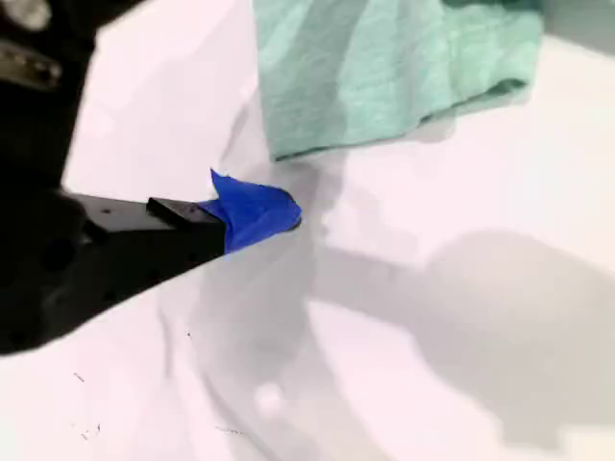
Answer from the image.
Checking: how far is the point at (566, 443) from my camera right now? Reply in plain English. The scene depth at the point at (566, 443) is 8.7 cm.
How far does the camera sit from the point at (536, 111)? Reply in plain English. Looking through the camera, the point at (536, 111) is about 8.8 cm away.
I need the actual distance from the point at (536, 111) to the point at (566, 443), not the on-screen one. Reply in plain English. Going straight from the point at (536, 111) to the point at (566, 443) covers 7.5 cm.
